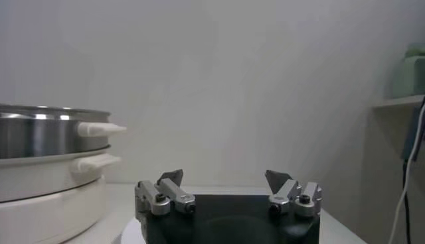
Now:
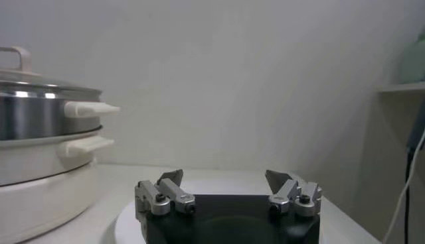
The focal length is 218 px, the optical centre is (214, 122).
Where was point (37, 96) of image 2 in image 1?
[54, 118]
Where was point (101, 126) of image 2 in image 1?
[109, 145]
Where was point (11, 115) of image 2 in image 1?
[32, 134]
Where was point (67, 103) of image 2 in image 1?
[80, 123]
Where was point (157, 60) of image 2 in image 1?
[160, 82]
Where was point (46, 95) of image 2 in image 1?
[62, 117]
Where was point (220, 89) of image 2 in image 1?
[220, 108]
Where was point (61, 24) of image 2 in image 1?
[74, 53]
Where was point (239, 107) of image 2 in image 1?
[239, 125]
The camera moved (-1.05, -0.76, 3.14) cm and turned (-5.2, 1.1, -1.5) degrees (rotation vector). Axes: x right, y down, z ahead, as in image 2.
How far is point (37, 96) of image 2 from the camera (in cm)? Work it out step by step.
Same point in image 1: (54, 118)
Lens distortion: small
With the camera's turn undone = (54, 118) rotated by (5.2, -1.1, 1.5) degrees = (47, 94)
Parallax in x = 47 - 37 = 10 px
Pixels from centre = 47 - 214 = -167 px
Depth = (focal length * move right - pixels from centre * move ahead) / parallax = (218 * (-1.05) - (-167) * 3.14) / 10 = (-228.9 - (-524.38)) / 10 = 295.48 / 10 = 29.5 cm
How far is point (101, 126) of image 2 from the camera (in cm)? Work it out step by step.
Same point in image 1: (109, 145)
Lens distortion: small
With the camera's turn undone = (109, 145) rotated by (5.2, -1.1, 1.5) degrees = (104, 122)
Parallax in y = 122 - 126 = -4 px, too small to triangulate
Estimated depth: about 42.0 cm
